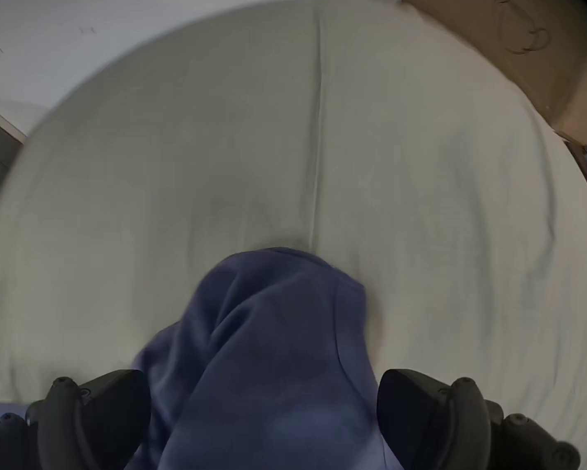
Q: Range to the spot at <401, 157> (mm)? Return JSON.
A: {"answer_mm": 153}
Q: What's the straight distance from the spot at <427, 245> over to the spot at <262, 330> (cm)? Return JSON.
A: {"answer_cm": 10.6}
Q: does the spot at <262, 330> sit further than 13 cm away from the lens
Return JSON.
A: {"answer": false}
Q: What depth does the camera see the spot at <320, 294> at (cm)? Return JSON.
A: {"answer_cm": 10.4}
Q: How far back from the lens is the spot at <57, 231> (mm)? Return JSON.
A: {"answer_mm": 170}
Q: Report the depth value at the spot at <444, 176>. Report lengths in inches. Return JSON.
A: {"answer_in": 5.7}
